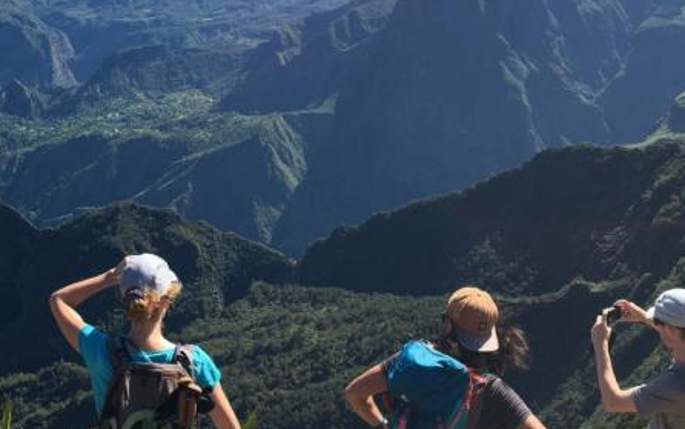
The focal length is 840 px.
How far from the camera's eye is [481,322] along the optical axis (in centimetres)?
630

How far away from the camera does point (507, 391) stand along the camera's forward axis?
6.31 metres

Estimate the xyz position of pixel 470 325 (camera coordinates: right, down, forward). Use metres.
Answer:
(0.97, 0.82, 6.30)

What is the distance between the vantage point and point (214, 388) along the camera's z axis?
20.5ft

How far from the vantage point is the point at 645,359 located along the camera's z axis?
6381 centimetres

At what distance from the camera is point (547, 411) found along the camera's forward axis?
254 feet

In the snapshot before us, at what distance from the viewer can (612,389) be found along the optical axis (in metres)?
7.32

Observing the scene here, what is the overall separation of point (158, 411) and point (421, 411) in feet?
5.87

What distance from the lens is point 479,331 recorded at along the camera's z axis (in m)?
6.34

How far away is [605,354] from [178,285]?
375 centimetres

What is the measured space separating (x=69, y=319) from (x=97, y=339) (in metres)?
1.05

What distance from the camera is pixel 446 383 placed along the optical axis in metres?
6.00

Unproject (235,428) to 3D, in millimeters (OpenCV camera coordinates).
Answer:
(-748, 1547, 6439)

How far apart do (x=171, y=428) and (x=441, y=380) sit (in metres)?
1.84

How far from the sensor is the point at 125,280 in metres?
6.40

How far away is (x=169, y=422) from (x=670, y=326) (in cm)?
415

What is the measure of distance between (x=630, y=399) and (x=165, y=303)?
4.03 meters

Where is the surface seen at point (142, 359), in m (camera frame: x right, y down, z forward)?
(-1.35, 0.98, 6.12)
